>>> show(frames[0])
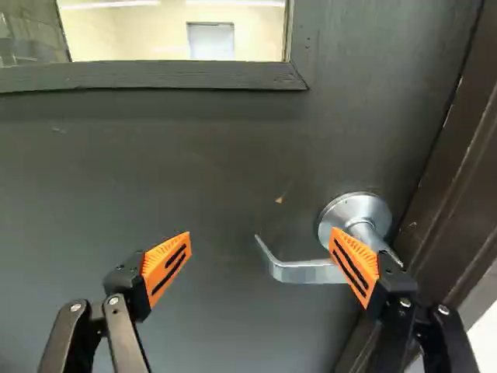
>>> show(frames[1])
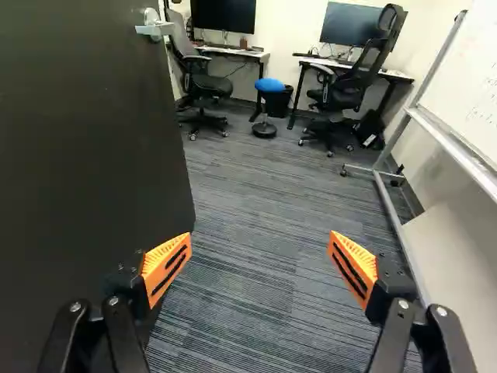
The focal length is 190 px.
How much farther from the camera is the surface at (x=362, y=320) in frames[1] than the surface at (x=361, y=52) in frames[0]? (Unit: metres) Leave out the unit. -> 0.745
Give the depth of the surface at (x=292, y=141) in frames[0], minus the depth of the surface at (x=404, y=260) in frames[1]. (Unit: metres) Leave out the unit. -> -0.989
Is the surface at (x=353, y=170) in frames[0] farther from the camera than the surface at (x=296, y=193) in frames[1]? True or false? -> false
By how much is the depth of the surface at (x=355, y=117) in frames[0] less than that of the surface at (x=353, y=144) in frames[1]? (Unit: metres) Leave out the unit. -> 2.171
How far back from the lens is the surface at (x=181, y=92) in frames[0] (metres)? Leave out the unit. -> 0.172
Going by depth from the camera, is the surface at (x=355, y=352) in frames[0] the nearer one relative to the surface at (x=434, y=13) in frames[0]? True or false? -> false
